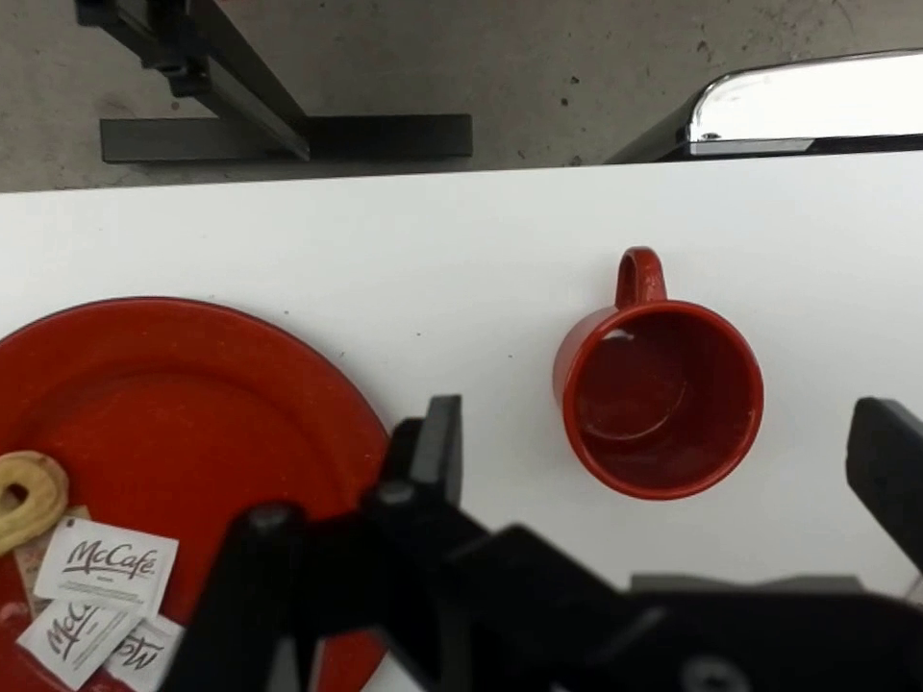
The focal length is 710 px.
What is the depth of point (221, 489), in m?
0.384
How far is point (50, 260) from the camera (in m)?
0.372
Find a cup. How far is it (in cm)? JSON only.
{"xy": [657, 376], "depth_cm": 39.0}
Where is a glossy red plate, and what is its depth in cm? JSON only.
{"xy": [195, 416], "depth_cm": 38.0}
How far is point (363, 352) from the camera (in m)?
0.387
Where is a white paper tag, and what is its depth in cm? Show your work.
Position in the image: (106, 568)
Opposite edges: (46, 554), (167, 581)
Apparent span = √((167 - 46)² + (581 - 554)²) = 124 px
Real span ≈ 6.3 cm
Distance from the camera = focal length × real span / apparent span = 710 × 6.3 / 124 = 36.1 cm
